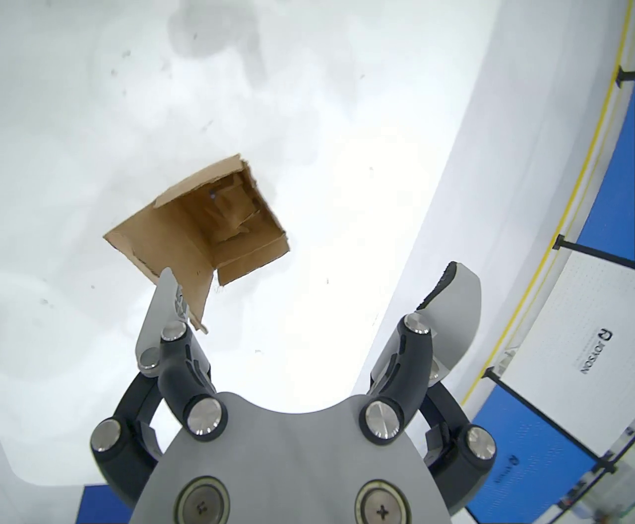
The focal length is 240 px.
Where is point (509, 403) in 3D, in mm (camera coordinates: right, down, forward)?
(1660, 1177, 1908)

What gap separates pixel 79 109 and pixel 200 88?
109mm

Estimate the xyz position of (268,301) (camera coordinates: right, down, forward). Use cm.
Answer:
(-5.9, 6.1, 35.3)

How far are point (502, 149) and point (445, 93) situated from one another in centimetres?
134.8

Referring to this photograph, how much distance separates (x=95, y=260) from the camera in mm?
256

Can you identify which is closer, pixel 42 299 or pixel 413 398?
pixel 413 398

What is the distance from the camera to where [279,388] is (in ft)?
1.378

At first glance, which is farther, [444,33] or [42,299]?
[444,33]

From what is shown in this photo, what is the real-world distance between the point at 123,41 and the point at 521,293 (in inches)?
101.51

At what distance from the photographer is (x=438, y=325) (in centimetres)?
8.5

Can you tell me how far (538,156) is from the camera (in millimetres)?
1395

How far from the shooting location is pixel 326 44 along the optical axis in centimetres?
26.2

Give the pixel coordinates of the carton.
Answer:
(208, 234)

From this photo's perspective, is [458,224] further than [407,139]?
Yes

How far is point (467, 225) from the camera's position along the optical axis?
139.4 centimetres

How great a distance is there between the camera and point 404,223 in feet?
1.286

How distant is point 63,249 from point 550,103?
7.149 feet

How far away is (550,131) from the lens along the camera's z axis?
1.359 metres
